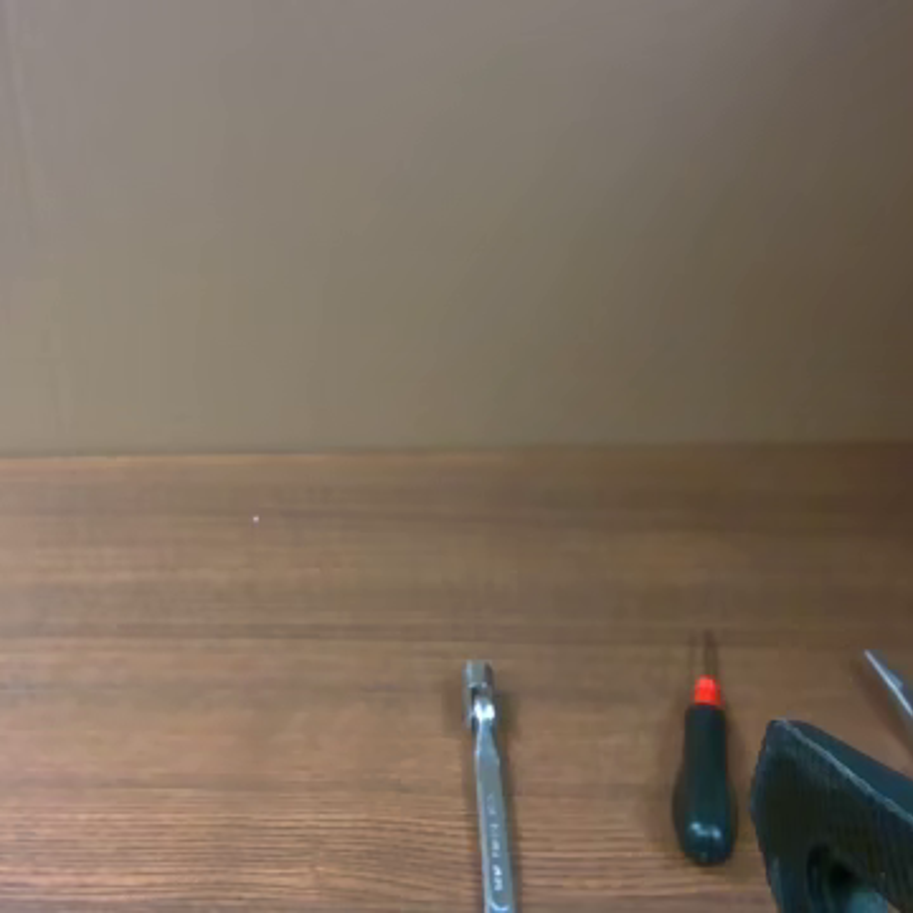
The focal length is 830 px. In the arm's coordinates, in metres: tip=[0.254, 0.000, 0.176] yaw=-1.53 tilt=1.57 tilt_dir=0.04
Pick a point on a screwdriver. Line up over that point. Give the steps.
Screwdriver: at (701, 800)
Spot straight below the gripper: below the image
Gap right in the image ≈ 0.127 m
Gap up in the image ≈ 0.152 m
Image right, in the arm's axes = (cos(yaw), sin(yaw)) = (cos(-1.53), sin(-1.53)) = (0.041, -0.999)
Image up, in the arm's axes = (-sin(yaw), cos(yaw)) = (0.999, 0.041)
Move = gap right · image right + gap up · image up = 0.127 · (0.041, -0.999) + 0.152 · (0.999, 0.041) = (0.157, -0.121) m
Goal = tip + move = (0.254, 0.000) + (0.157, -0.121) = (0.411, -0.121) m
Length of the move = √(0.157² + (-0.121)²) = 0.198 m
Lined up to begin with (within 0.02 m)? 0.198 ≥ 0.02, so no
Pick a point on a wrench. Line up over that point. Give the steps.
Wrench: at (480, 680)
Spot straight below the gripper: below the image
Gap right in the image ≈ 0.054 m
Gap up in the image ≈ 0.222 m
Image right, in the arm's axes = (cos(yaw), sin(yaw)) = (cos(-1.53), sin(-1.53)) = (0.041, -0.999)
Image up, in the arm's axes = (-sin(yaw), cos(yaw)) = (0.999, 0.041)
Move = gap right · image right + gap up · image up = 0.054 · (0.041, -0.999) + 0.222 · (0.999, 0.041) = (0.224, -0.045) m
Goal = tip + move = (0.254, 0.000) + (0.224, -0.045) = (0.478, -0.045) m
Length of the move = √(0.224² + (-0.045)²) = 0.228 m
Lined up to begin with (within 0.02 m)? 0.228 ≥ 0.02, so no
